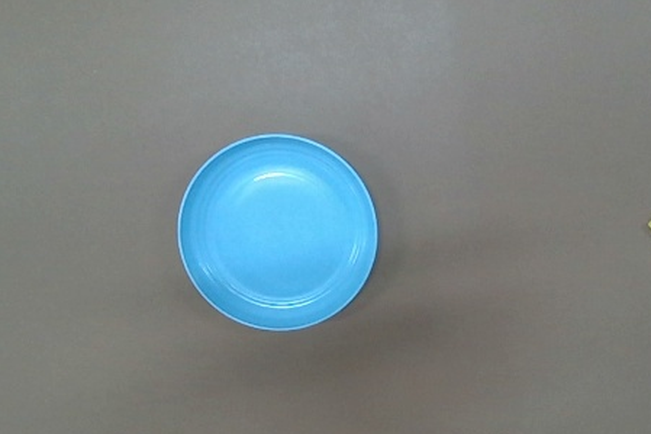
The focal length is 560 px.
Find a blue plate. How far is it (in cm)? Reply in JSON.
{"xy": [277, 212], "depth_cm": 57.4}
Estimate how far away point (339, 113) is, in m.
0.56
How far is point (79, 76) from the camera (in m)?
0.55
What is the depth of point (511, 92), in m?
0.56
